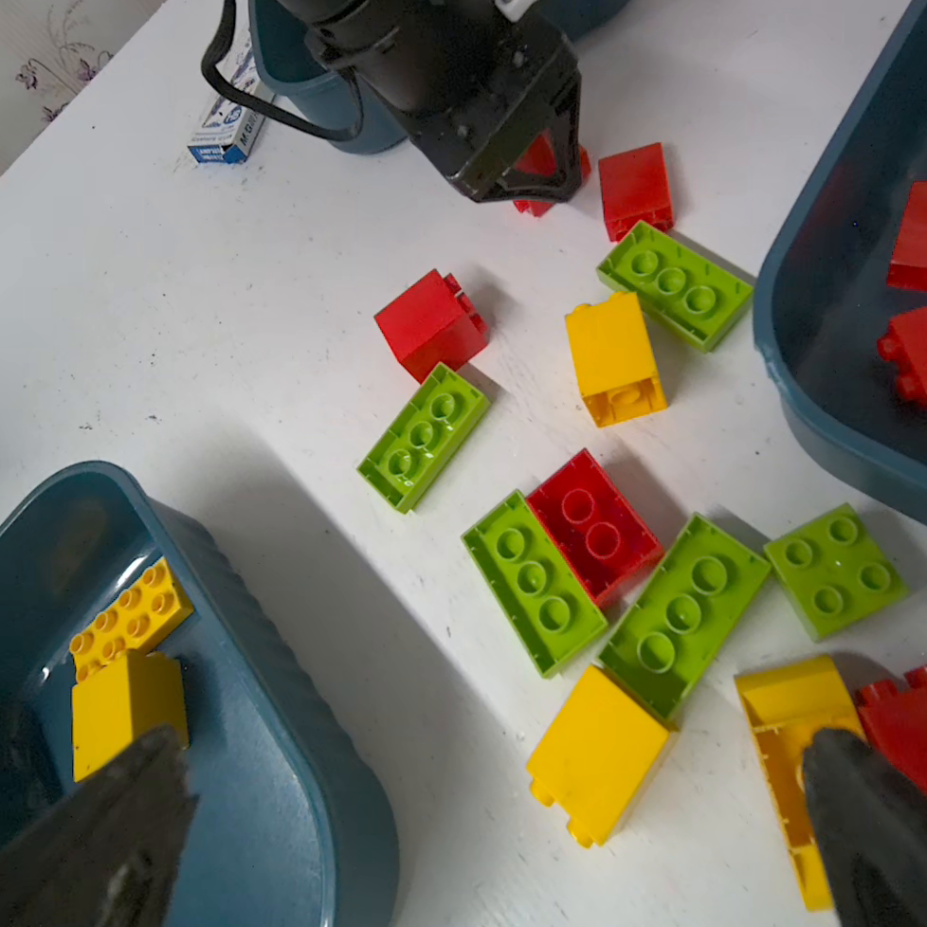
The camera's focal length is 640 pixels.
1. how much further does the gripper need to advance to be level with the yellow brick near (784,719)
Use cm.
roughly 7.3 cm
2. Compute the lateral displacement of the yellow brick near (784,719) from the center of the fingertips. Use cm.
9.4 cm to the right
